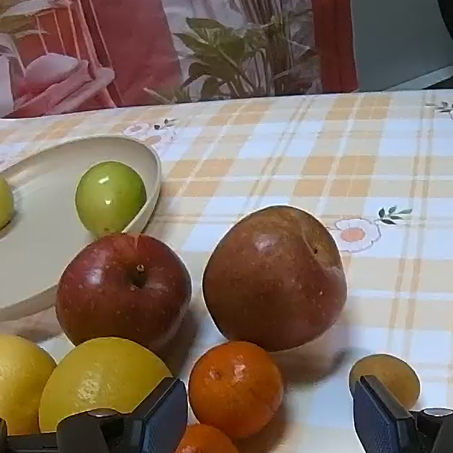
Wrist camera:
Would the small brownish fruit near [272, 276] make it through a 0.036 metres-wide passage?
No.
